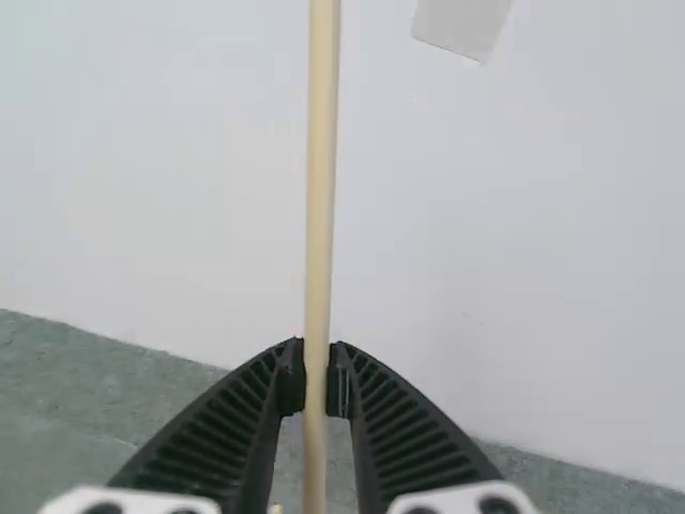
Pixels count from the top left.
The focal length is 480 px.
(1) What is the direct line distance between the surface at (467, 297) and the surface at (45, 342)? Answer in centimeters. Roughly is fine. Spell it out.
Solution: Forty centimetres.
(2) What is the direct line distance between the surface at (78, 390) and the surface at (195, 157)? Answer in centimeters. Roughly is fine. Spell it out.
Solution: Twenty-three centimetres.
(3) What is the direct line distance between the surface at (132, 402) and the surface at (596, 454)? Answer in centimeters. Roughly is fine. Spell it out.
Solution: Forty-four centimetres.
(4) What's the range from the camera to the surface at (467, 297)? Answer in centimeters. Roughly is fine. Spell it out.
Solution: Forty-two centimetres.
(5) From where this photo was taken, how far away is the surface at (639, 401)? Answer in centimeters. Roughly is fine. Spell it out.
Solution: Forty-four centimetres.
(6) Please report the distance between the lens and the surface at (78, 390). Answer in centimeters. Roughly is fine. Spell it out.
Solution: Forty-two centimetres.
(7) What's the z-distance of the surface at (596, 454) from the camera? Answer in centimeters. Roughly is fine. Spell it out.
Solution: Forty-eight centimetres.
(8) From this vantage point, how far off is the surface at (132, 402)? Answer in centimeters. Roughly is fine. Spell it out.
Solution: Forty-two centimetres.
